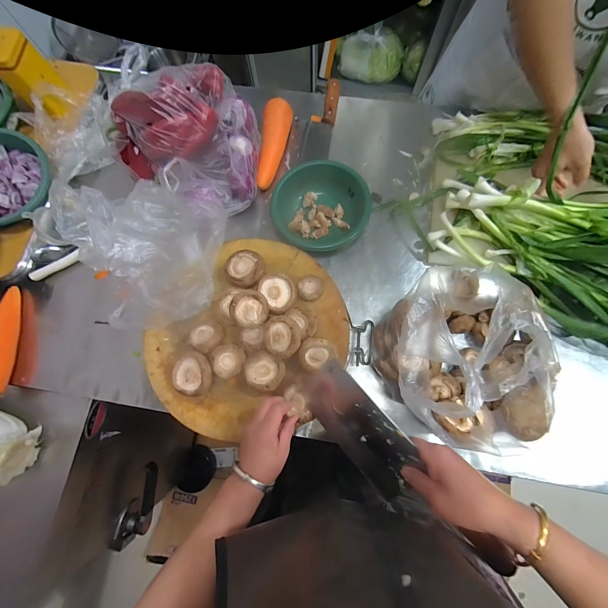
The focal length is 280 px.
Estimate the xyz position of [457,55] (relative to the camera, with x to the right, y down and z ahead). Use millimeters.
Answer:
(346, -559, 619)

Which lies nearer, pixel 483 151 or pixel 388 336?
pixel 388 336

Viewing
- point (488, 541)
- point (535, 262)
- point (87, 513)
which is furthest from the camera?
point (87, 513)

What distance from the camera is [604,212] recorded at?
51.5 cm

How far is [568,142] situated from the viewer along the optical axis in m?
0.471

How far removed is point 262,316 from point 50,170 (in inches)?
23.94

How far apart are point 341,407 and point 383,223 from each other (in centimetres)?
41.7

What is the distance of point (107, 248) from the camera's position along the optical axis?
1.557 ft

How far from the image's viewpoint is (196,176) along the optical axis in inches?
20.65

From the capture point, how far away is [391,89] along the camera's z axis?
1521 mm

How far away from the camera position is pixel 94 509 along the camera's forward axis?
2.011 ft

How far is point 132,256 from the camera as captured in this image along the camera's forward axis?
1.439ft

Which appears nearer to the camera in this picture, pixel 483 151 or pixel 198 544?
pixel 198 544

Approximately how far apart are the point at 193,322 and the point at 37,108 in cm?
61.0

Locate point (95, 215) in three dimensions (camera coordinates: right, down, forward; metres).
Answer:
(-0.344, -0.146, 0.454)

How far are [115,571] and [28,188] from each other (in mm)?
1351

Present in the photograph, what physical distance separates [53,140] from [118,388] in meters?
0.570

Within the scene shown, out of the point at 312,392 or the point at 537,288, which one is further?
the point at 537,288

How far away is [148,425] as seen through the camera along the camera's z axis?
0.845 meters

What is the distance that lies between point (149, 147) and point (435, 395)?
0.691 meters

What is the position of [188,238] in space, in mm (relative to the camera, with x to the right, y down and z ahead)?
(-192, -109, 458)

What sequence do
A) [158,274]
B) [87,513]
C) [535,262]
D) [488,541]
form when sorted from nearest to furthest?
[488,541] < [158,274] < [535,262] < [87,513]

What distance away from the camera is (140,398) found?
0.544 metres
